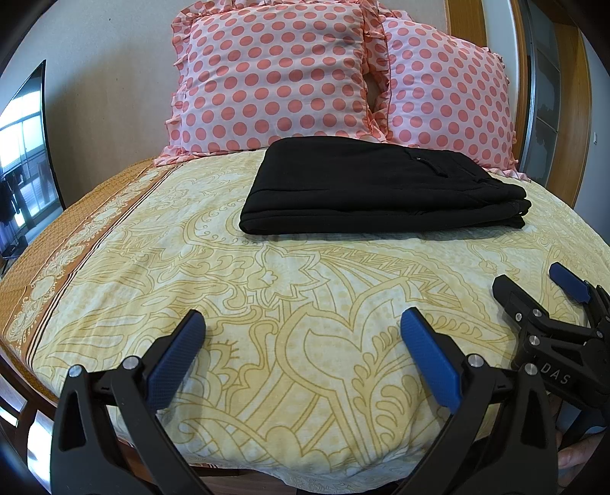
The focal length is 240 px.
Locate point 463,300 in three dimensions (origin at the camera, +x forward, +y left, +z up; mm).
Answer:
(123, -102, -33)

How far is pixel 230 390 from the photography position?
0.085 m

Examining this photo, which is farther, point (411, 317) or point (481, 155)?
point (481, 155)

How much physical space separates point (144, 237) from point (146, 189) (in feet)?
0.563

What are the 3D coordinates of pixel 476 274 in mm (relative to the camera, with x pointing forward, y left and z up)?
(142, -130, -19)

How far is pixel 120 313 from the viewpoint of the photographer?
0.371 ft

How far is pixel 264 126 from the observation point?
0.412 meters

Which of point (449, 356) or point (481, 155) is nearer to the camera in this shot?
point (449, 356)

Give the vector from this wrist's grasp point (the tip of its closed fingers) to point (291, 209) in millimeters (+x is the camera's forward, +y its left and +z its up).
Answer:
(49, 10, 66)

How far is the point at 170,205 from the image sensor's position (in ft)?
0.798

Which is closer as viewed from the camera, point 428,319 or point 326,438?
point 326,438

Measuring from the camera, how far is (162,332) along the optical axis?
0.105 m

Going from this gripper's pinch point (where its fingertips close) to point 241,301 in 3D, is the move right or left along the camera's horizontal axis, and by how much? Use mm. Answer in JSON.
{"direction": "left", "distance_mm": 36}

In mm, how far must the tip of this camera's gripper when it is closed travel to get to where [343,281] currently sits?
30

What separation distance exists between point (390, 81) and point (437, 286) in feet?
1.715

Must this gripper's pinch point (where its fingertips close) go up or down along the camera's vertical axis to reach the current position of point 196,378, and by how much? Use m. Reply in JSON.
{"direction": "down", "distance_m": 0.025}

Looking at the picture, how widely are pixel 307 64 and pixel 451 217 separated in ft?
1.359

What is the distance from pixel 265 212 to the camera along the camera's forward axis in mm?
176

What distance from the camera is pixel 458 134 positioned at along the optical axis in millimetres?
394

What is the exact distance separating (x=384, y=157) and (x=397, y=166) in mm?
39

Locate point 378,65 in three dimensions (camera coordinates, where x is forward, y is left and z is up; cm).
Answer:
(41.8, -17.8, 44.8)

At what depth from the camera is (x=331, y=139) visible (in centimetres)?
32.9

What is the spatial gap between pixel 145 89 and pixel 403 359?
0.787 meters

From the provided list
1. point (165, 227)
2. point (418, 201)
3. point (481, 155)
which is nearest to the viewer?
point (418, 201)

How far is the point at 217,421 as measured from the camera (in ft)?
0.238

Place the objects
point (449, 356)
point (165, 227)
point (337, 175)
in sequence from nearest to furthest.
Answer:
point (449, 356), point (165, 227), point (337, 175)

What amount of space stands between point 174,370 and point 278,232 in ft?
0.416
